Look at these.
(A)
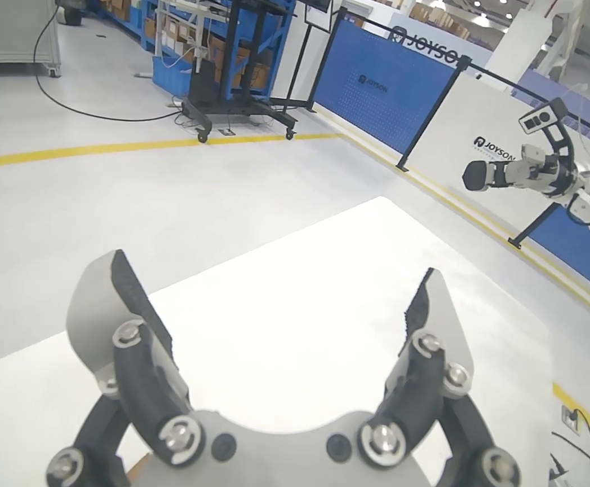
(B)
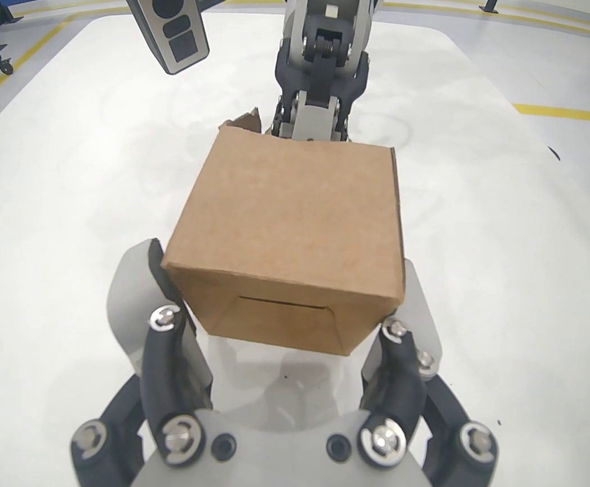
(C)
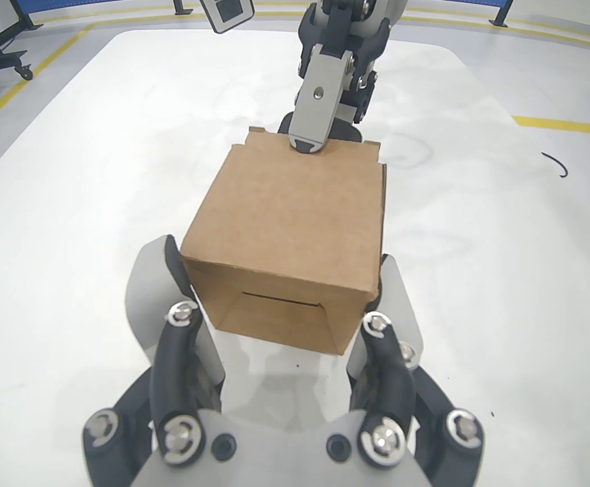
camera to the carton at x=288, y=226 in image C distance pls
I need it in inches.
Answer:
4.6 inches
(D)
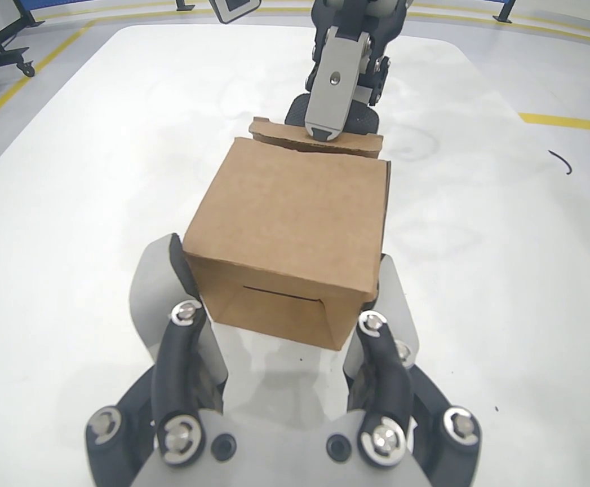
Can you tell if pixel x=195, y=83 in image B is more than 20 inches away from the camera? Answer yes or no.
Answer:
no
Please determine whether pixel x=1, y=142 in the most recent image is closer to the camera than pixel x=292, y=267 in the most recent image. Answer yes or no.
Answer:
no
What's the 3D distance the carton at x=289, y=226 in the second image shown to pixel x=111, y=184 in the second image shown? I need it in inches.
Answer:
7.6 inches
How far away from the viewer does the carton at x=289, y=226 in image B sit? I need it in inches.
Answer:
3.7 inches
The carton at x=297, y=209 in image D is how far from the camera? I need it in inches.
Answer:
4.6 inches
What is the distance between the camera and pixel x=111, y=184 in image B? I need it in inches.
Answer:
8.3 inches
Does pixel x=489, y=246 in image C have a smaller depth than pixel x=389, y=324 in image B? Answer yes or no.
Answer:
no
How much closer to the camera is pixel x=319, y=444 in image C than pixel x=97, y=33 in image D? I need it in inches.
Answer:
80.9 inches
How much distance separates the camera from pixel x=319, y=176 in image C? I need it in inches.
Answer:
5.4 inches
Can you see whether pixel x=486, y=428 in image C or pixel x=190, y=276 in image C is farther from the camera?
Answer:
pixel x=486, y=428 in image C
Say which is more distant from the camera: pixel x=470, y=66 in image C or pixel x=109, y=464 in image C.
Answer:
pixel x=470, y=66 in image C
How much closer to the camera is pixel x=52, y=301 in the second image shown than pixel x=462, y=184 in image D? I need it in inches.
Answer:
4.1 inches
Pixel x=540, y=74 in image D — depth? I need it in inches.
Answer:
70.4 inches
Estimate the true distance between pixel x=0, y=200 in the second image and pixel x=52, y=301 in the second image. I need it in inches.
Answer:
4.7 inches
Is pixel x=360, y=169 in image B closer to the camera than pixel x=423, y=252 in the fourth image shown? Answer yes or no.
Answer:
yes
